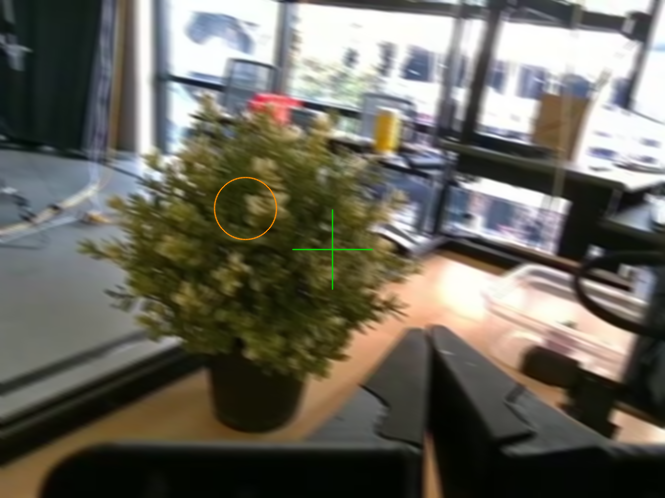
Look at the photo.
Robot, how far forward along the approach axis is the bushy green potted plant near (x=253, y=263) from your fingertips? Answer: 0.14 m
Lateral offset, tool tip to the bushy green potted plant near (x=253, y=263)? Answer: Left 0.08 m
